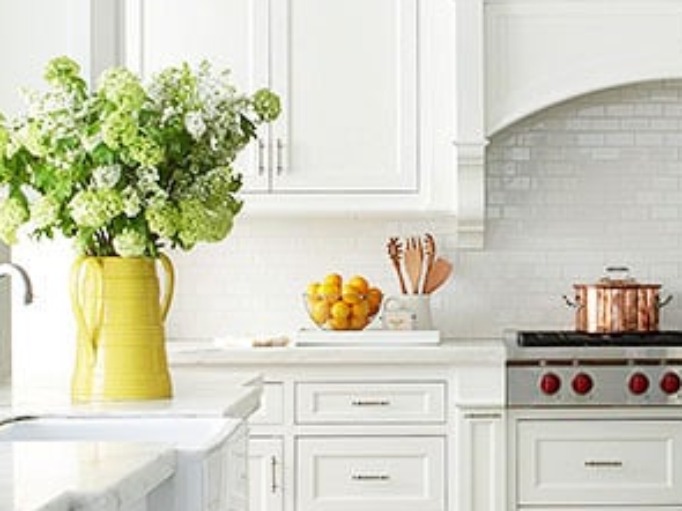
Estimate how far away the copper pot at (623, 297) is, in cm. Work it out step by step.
Opposite edges: (565, 301), (668, 301)
Real size parallel to the image plane ≈ 33.9 cm
Size in the image = 668 - 565 = 103 px
Focal length ≈ 1950 px
Distance = focal length × real size / size in the image = 1950 × 33.9 / 103 = 641.8 cm
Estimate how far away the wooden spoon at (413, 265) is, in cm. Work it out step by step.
Opposite edges: (412, 236), (415, 295)
Real size parallel to the image plane ≈ 20.1 cm
Size in the image = √((415 - 412)² + (295 - 236)²) = 59 px
Distance = focal length × real size / size in the image = 1950 × 20.1 / 59 = 664.3 cm
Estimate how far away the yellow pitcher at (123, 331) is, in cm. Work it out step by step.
Opposite edges: (122, 256), (122, 405)
Real size parallel to the image plane ≈ 30.2 cm
Size in the image = 405 - 256 = 149 px
Distance = focal length × real size / size in the image = 1950 × 30.2 / 149 = 395.2 cm
